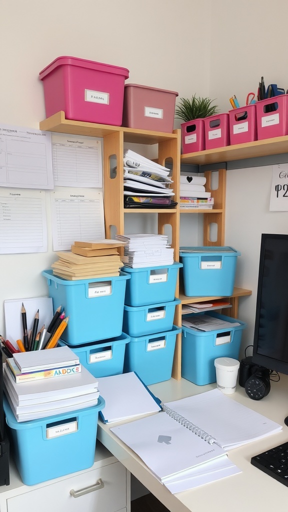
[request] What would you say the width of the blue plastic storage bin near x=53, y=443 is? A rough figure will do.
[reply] Probably around 0.3 meters.
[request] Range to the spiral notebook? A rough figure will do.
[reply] The camera is 1.7 meters from the spiral notebook.
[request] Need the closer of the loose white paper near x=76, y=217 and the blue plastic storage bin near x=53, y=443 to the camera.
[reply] The blue plastic storage bin is closer to the camera.
